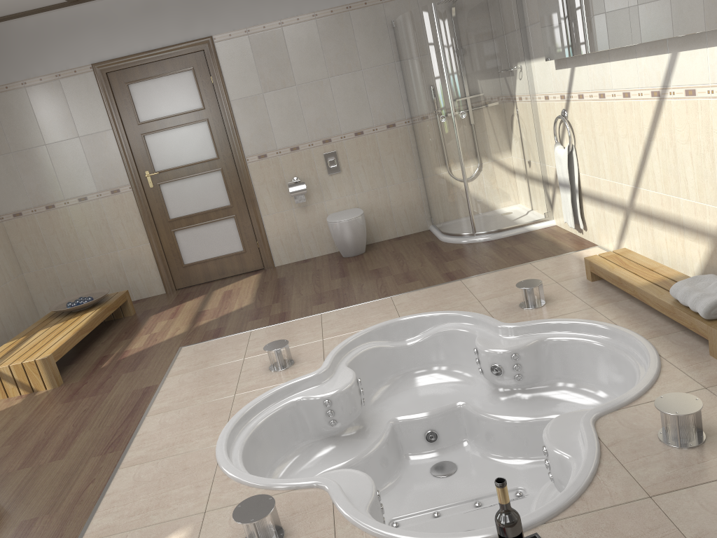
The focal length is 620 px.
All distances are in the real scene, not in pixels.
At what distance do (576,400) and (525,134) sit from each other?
2.46 metres

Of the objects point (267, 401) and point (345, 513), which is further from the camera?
point (267, 401)

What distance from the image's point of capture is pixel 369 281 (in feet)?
15.8

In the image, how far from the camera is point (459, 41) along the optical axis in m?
4.74

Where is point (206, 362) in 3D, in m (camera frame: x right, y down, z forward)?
(-0.96, 0.59, 3.92)

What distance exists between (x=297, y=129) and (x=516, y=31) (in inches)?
80.7

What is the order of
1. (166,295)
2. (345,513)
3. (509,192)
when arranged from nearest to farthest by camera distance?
(345,513), (509,192), (166,295)

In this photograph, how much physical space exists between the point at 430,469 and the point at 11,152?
458 cm

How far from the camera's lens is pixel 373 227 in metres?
5.93

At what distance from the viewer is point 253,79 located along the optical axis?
18.1 ft

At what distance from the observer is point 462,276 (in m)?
4.40

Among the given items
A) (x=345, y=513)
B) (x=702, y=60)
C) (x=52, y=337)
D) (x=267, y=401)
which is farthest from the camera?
(x=52, y=337)

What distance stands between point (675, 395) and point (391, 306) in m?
2.15

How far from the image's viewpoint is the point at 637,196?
3.65 metres

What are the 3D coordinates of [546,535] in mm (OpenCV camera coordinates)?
(567, 803, 1873)

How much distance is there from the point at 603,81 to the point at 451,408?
214 cm

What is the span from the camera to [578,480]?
6.70ft

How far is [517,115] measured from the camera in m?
4.90

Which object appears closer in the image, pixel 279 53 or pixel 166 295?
pixel 279 53

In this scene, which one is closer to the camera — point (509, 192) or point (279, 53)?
point (509, 192)

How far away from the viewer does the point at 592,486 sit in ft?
6.67

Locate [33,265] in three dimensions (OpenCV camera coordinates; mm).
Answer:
(-3016, -29, 5771)

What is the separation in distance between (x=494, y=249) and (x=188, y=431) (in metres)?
2.78
